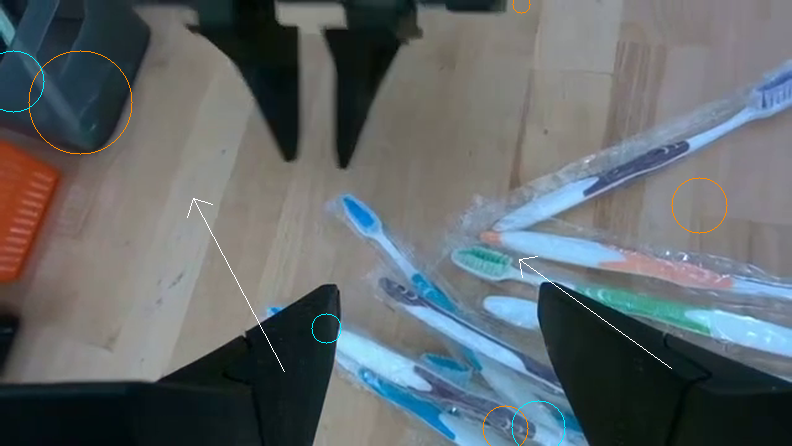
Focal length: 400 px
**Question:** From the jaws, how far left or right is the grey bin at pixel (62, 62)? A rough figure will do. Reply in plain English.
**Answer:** Roughly 0.24 m left.

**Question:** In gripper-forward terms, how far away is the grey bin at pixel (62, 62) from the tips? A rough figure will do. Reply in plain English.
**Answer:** 0.19 m.

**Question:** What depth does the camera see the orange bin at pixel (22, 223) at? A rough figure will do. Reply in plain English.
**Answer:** I'd say 0.29 m.

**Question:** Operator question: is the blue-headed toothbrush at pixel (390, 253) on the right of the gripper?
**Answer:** nope

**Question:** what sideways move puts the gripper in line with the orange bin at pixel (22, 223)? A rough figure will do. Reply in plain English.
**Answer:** 0.29 m left, approximately.

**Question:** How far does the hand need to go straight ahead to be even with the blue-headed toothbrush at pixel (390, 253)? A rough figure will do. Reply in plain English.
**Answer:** Around 0.12 m to go.

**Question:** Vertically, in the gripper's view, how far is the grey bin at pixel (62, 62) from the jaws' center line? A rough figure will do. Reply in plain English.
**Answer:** 0.07 m up in the wrist view.

